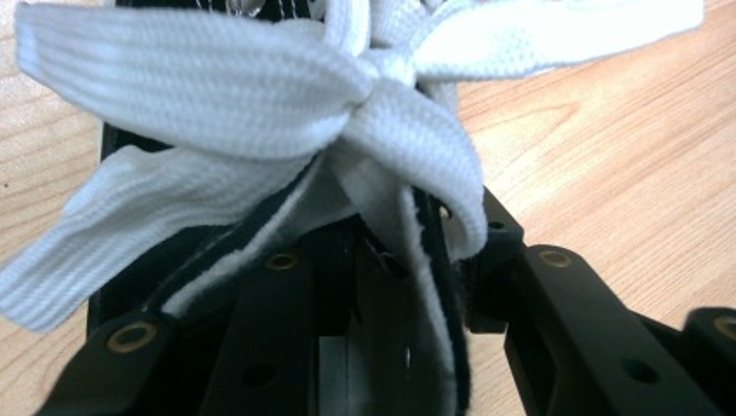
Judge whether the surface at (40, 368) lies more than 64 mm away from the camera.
yep

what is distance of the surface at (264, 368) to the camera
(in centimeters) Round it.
I'd estimate 5 cm.

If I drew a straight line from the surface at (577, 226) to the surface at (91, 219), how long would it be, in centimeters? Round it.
My estimate is 16 cm.

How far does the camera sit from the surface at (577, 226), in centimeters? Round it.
The depth is 15 cm.

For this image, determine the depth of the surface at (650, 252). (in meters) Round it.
Approximately 0.16 m.

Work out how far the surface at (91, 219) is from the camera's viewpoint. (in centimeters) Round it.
8 cm from the camera.

